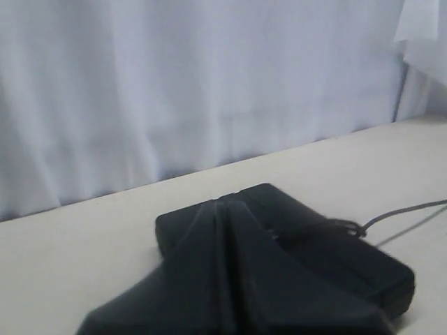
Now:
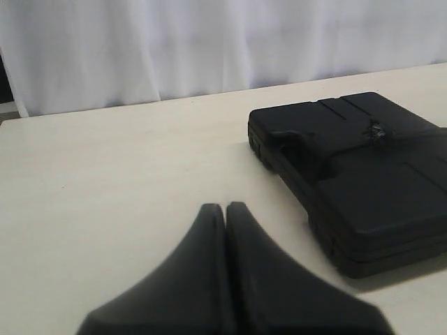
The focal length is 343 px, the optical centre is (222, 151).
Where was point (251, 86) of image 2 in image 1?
[158, 178]
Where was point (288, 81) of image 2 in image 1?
[194, 168]
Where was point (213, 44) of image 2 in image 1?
[114, 144]
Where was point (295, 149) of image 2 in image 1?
hidden
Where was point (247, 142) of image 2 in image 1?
[157, 247]
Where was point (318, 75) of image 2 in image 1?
[221, 161]
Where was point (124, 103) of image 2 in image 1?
[19, 215]
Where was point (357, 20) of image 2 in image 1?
[248, 111]
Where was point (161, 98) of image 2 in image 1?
[61, 204]
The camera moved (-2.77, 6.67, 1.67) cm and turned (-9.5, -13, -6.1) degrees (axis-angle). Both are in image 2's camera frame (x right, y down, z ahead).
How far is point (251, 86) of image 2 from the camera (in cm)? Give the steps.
Match in image 1: (158, 178)
Lens distortion: small
Without the rotation = (158, 178) rotated by (9.5, 13, 6.1) degrees = (237, 118)
Disparity in y = 118 − 86 = 32 px
Pixels from centre = 118 − 151 = -33 px
Depth = (focal length × move down − pixels from centre × move ahead) / disparity = (343 × 6.67 − (-33) × 1.67) / 32 = (2287.81 − (-55.11)) / 32 = 2342.92 / 32 = 73.2 cm
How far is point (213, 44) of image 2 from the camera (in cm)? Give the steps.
Match in image 1: (114, 144)
Lens distortion: small
Without the rotation = (114, 144) rotated by (9.5, 13, 6.1) degrees = (198, 81)
Disparity in y = 81 − 44 = 37 px
Pixels from centre = 81 − 151 = -70 px
Depth = (focal length × move down − pixels from centre × move ahead) / disparity = (343 × 6.67 − (-70) × 1.67) / 37 = (2287.81 − (-116.9)) / 37 = 2404.71 / 37 = 65.0 cm
